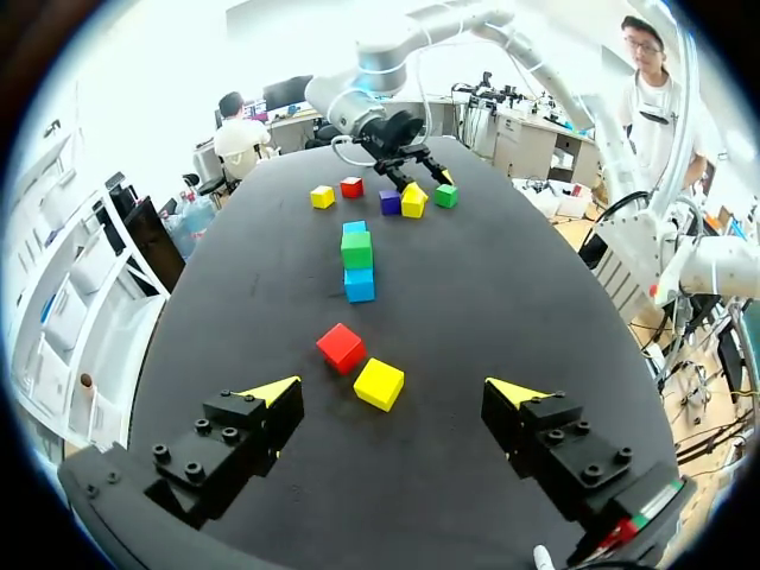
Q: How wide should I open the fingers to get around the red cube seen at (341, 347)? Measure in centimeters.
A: 4.2 cm
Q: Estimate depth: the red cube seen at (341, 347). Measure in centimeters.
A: 21.5 cm
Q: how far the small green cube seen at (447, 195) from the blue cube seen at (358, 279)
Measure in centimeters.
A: 23.7 cm
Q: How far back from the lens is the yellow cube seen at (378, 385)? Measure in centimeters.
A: 19.1 cm
